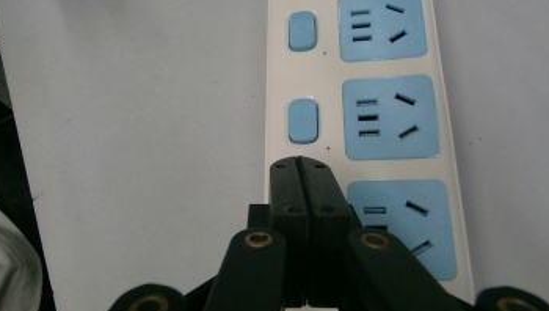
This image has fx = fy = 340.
<question>Depth to the strip at [369, 88], please. Report lengths in mm. Roughly is fine. Leave out the unit.</question>
<answer>137</answer>
<question>Pixel [292, 0] or pixel [418, 110]: which one is farther away from the camera?</question>
<answer>pixel [292, 0]</answer>
<question>How much distance separates the camera from pixel [134, 96]? Report lengths in mm. Roughly is fine. Leave out the unit.</question>
<answer>190</answer>
